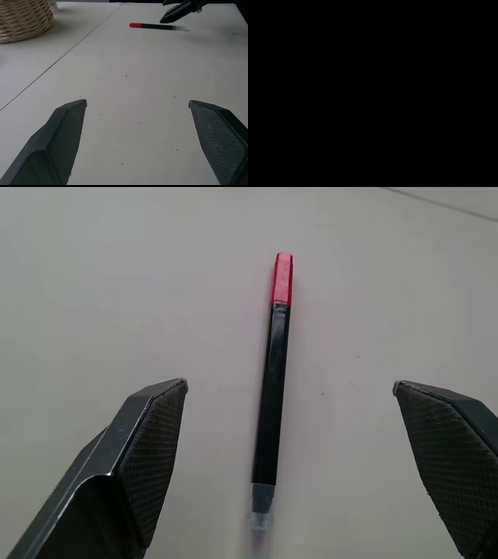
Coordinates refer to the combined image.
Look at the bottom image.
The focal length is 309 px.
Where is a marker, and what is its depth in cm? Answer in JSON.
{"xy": [270, 403], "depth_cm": 14.5}
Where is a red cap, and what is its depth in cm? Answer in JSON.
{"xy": [283, 279], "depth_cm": 17.2}
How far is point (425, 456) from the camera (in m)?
0.085
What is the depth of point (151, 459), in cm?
7.2
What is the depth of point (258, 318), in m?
0.173
